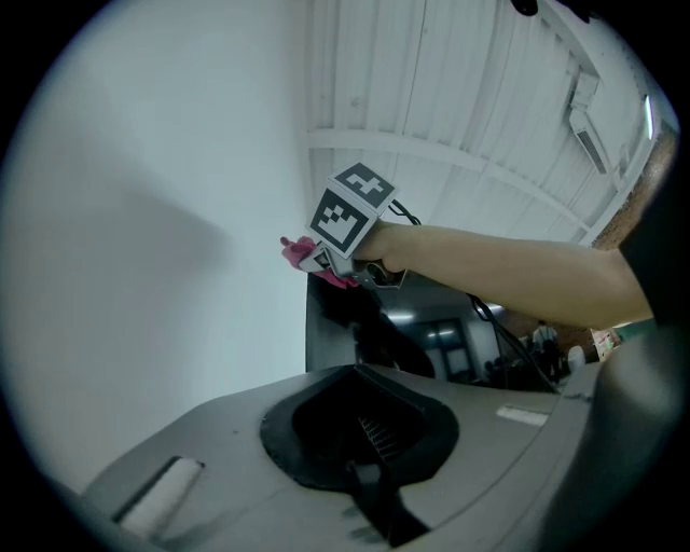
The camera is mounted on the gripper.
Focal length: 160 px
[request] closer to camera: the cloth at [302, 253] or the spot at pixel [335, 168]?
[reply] the cloth at [302, 253]
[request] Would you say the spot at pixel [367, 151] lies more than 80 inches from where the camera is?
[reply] no
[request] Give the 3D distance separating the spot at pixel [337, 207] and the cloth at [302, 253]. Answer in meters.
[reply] about 0.129 meters
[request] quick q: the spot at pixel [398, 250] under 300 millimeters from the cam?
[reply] yes
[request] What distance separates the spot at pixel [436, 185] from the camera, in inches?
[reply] about 54.2 inches
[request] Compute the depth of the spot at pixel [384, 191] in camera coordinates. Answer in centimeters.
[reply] about 15.4 centimeters
